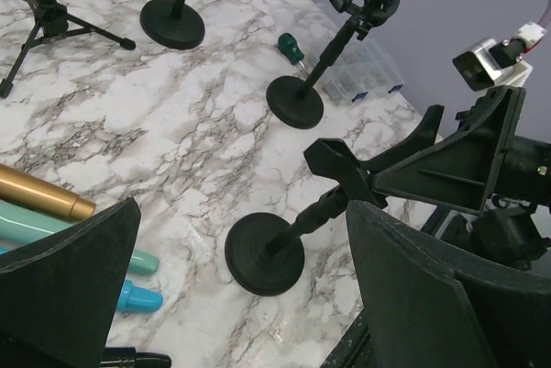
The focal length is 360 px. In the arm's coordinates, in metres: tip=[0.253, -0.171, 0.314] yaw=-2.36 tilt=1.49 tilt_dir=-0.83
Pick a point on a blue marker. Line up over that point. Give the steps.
Blue marker: at (136, 299)
Going straight down, the gripper lands at: (147, 332)
Offset right in the picture ≈ -0.019 m
Offset up in the picture ≈ 0.026 m
Picture right, in the arm's axes = (cos(yaw), sin(yaw)) = (cos(-2.36), sin(-2.36)) = (-0.710, -0.704)
Picture up, in the arm's axes = (-sin(yaw), cos(yaw)) = (0.704, -0.710)
Move = offset right · picture right + offset up · picture up = -0.019 · (-0.710, -0.704) + 0.026 · (0.704, -0.710) = (0.032, -0.005) m
New position = tip + move = (0.253, -0.171) + (0.032, -0.005) = (0.285, -0.176) m
Distance to move = √(0.032² + (-0.005)²) = 0.032 m
Already lined up (within 0.02 m)? 0.032 ≥ 0.02, so no
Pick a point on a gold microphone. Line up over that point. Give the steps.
Gold microphone: at (7, 184)
Going straight down, the gripper lands at: (147, 332)
Offset right in the picture ≈ -0.165 m
Offset up in the picture ≈ 0.123 m
Picture right, in the arm's axes = (cos(yaw), sin(yaw)) = (cos(-2.36), sin(-2.36)) = (-0.710, -0.704)
Picture up, in the arm's axes = (-sin(yaw), cos(yaw)) = (0.704, -0.710)
Move = offset right · picture right + offset up · picture up = -0.165 · (-0.710, -0.704) + 0.123 · (0.704, -0.710) = (0.204, 0.029) m
New position = tip + move = (0.253, -0.171) + (0.204, 0.029) = (0.457, -0.142) m
Distance to move = √(0.204² + 0.029²) = 0.206 m
Already lined up (within 0.02 m)? 0.206 ≥ 0.02, so no
